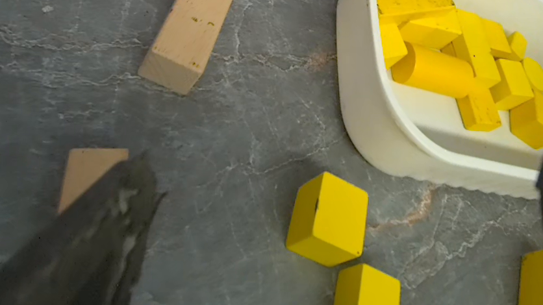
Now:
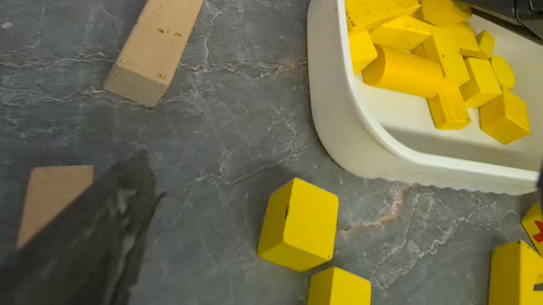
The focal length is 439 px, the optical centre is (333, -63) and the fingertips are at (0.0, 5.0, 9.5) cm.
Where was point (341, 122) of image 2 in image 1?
[372, 118]
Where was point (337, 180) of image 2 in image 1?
[365, 176]
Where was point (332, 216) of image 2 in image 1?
[361, 212]
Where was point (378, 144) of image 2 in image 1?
[409, 141]
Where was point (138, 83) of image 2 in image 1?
[172, 70]
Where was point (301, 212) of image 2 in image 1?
[331, 207]
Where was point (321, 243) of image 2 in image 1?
[349, 239]
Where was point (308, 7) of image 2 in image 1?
[338, 1]
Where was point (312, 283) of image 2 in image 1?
[340, 279]
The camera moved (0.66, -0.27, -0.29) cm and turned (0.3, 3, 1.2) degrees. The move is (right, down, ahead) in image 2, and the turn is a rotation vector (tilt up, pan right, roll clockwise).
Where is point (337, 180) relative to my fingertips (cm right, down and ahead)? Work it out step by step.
Same point in image 1: (365, 176)
Lens distortion: small
Without the rotation = (365, 176) rotated by (-0.3, -3, -1.2) degrees = (347, 178)
Shift in x = 347 - 337 = 10 px
Pixels from centre = 347 - 333 = 14 px
Depth = (focal length · move right - pixels from centre · move ahead) / shift = (439 · 0.66 - 14 · (-0.29)) / 10 = (289.74 - (-4.06)) / 10 = 293.8 / 10 = 29.4 cm
Right of the camera ≈ 0.2 cm
Down from the camera ≈ 15.3 cm
From the fingertips = (right, down, depth) - fingertips = (0.2, 15.3, 29.4) - (0.0, 5.0, 9.5) = (0.2, 10.3, 19.9) cm
Between the fingers? no
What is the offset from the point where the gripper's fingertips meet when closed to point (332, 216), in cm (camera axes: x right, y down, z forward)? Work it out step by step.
Same point in image 1: (361, 212)
Lens distortion: small
Without the rotation = (361, 212) rotated by (-0.3, -3, -1.2) degrees = (344, 214)
Shift in x = 344 - 332 = 12 px
Pixels from centre = 344 - 333 = 11 px
Depth = (focal length · move right - pixels from centre · move ahead) / shift = (439 · 0.66 - 11 · (-0.29)) / 12 = (289.74 - (-3.19)) / 12 = 292.93 / 12 = 24.4 cm
Right of the camera ≈ -0.1 cm
Down from the camera ≈ 14.6 cm
From the fingertips = (right, down, depth) - fingertips = (-0.1, 14.6, 24.4) - (0.0, 5.0, 9.5) = (-0.1, 9.6, 14.9) cm
Between the fingers? no
